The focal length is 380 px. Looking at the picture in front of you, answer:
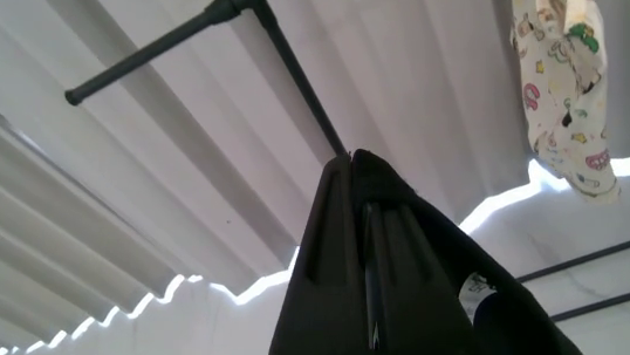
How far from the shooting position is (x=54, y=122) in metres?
1.037

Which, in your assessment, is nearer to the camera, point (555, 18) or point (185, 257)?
point (555, 18)

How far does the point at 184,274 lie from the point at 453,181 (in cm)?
104.8

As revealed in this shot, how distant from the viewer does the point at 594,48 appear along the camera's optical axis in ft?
1.406

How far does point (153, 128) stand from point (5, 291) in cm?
125.5

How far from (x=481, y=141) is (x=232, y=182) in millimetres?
768

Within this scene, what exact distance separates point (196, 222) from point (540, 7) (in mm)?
1103

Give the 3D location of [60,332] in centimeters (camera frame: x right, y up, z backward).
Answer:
(-126.2, -76.8, -189.1)

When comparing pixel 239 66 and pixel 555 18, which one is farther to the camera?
pixel 239 66

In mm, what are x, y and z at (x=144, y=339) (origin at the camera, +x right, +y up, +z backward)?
(-741, -705, -1660)

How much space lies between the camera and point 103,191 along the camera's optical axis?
3.915ft

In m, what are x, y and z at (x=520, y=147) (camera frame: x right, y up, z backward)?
(0.626, 0.093, -1.143)

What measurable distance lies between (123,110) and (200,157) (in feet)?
0.790

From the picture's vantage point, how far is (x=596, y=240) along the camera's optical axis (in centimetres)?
110.4

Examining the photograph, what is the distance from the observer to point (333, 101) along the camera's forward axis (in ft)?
3.458

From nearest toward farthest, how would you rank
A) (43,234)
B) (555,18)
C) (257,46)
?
(555,18) < (257,46) < (43,234)

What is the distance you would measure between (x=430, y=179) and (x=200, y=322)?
1.091 meters

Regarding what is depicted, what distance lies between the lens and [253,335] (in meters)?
1.420

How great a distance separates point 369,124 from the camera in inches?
43.10

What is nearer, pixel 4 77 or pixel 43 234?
pixel 4 77

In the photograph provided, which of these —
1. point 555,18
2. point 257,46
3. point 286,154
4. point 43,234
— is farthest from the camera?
point 43,234

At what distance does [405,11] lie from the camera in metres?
0.885

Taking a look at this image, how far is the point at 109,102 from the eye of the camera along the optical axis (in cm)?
99.9
